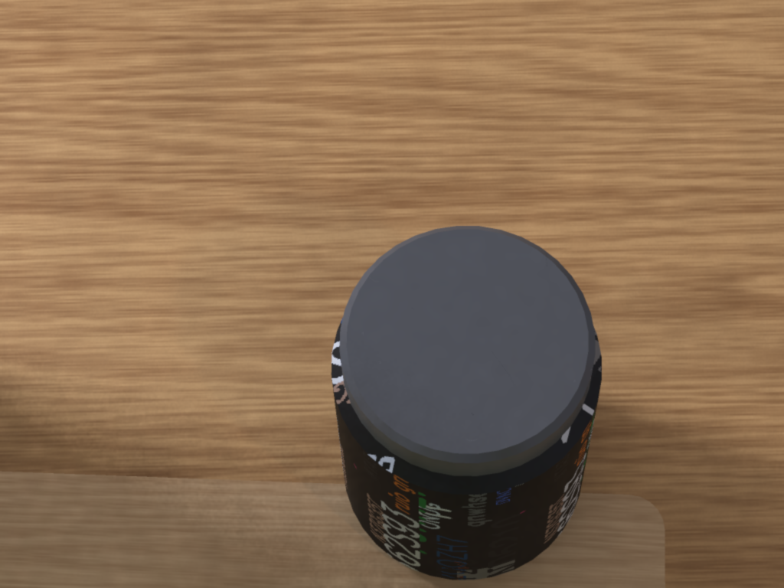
* **the point at 409,337 observed depth:** 0.602 m
* **viewer distance to the point at 211,176:** 0.749 m
* **the point at 208,543 or the jar at 465,400 in front:** the jar at 465,400
* **depth of the point at 409,102:** 0.758 m
* **direct distance the point at 409,102–the jar at 465,400:** 0.190 m
